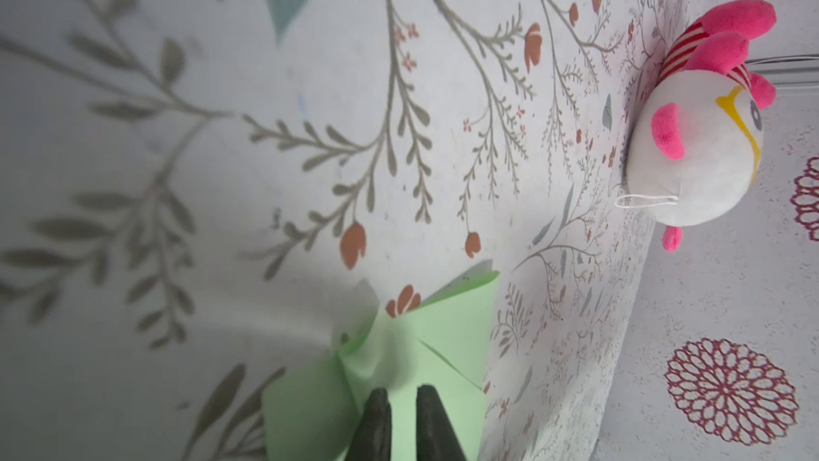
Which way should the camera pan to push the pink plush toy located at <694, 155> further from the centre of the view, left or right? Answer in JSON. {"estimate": "left"}
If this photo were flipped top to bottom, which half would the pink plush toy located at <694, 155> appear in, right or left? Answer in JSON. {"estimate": "right"}
